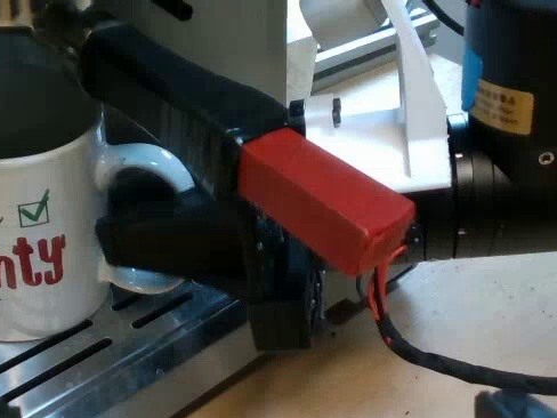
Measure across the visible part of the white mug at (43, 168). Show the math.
Real size ≈ 11.3 cm
Edge pixels: (14, 67), (86, 317)
Size in pixels = √((86 - 14)² + (317 - 67)²) = 260 px
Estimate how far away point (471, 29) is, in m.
0.25
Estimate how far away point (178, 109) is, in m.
0.20
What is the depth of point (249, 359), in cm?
35.6
